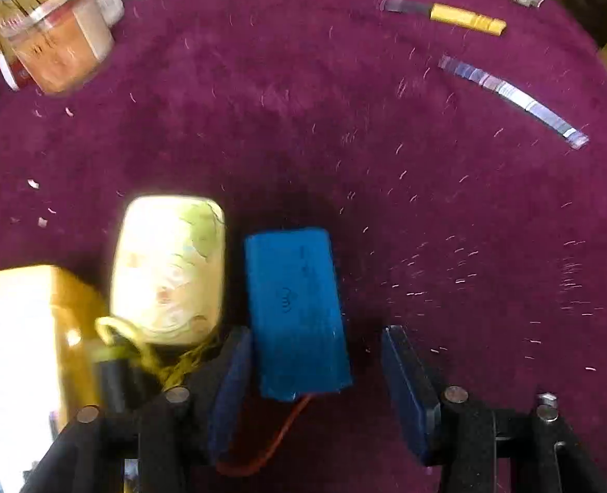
Out of the point at 127,359 and the long thin bluish strip seen at 515,100, closest to the camera is the point at 127,359.
Depth-wise, the point at 339,145 exceeds the point at 308,424 by 5 centimetres.
The extra depth of the point at 523,111 over the point at 319,440 is 7 centimetres.
The difference in camera distance, the point at 291,148 minus the point at 54,277, is 6 centimetres.
